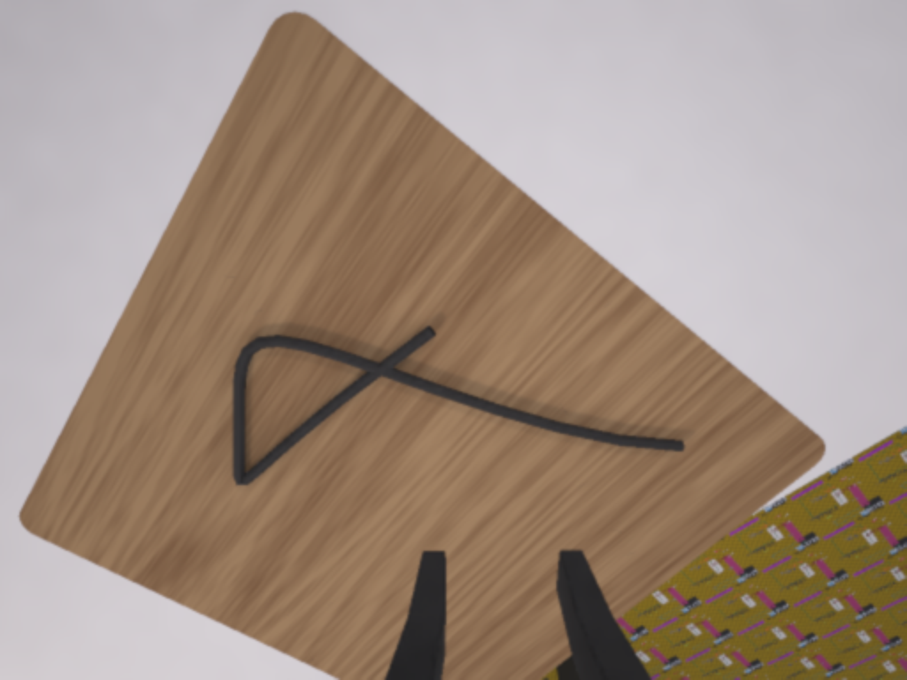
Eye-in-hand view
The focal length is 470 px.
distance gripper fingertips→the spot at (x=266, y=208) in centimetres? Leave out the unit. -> 16.2
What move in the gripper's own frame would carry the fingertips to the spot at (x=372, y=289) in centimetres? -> 4.7 left / 3.6 up / 11.6 forward
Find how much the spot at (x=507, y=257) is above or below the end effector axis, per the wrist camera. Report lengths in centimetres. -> 5.0 up
